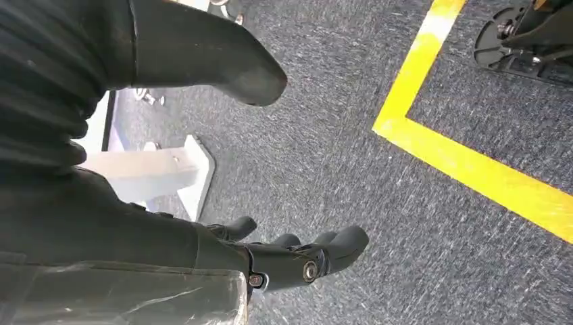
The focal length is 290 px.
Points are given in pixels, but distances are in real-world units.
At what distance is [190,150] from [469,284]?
1157 millimetres

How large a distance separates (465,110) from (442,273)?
0.304 meters

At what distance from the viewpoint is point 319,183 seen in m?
0.783

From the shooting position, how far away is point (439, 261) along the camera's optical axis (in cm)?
54.8

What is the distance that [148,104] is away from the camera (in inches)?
75.01

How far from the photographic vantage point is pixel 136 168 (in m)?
1.142

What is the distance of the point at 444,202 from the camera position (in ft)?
1.787

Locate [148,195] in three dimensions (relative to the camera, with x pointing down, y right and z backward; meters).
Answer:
(0.124, -0.557, -1.178)

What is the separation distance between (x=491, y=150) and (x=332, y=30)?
1.587 feet

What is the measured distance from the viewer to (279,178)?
0.910 metres

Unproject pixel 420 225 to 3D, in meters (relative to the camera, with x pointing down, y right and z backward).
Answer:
(0.120, 0.265, -0.576)

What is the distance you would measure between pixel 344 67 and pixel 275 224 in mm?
503

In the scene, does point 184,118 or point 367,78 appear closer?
point 367,78

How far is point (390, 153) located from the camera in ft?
2.069

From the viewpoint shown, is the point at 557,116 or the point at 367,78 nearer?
the point at 557,116

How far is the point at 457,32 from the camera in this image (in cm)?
53.5

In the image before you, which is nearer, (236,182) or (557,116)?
(557,116)

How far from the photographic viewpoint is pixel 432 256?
0.558m

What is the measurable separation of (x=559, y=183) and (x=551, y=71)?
163mm

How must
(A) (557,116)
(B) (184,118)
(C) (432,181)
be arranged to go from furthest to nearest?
(B) (184,118) → (C) (432,181) → (A) (557,116)

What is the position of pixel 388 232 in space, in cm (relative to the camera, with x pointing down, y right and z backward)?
(14.6, 21.8, -62.8)

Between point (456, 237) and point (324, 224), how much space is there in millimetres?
320

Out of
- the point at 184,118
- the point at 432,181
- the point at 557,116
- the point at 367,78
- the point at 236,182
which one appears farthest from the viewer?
the point at 184,118
